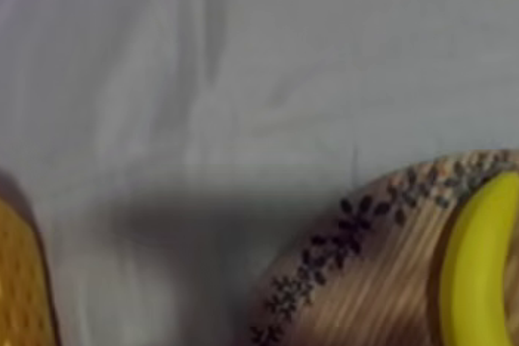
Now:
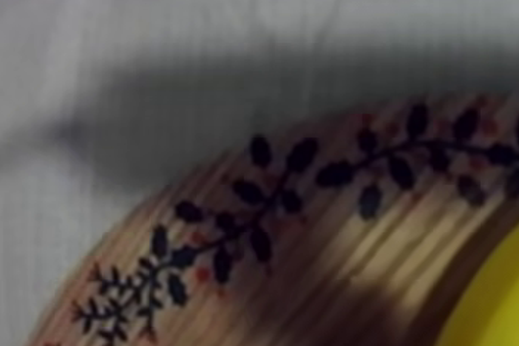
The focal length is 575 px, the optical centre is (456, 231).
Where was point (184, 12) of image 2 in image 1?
[287, 142]
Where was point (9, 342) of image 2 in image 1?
[218, 338]
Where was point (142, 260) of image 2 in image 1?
[299, 268]
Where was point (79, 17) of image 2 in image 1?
[224, 153]
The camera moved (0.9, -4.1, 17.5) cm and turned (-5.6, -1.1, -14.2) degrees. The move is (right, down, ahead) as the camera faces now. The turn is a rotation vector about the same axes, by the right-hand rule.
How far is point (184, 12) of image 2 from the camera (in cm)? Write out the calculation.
Match in image 1: (287, 142)
Lens distortion: too large to triangulate
Depth by eye ≈ 15.4 cm
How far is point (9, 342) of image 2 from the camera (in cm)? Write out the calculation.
Match in image 1: (218, 338)
Lens distortion: too large to triangulate
Depth by eye ≈ 14.9 cm
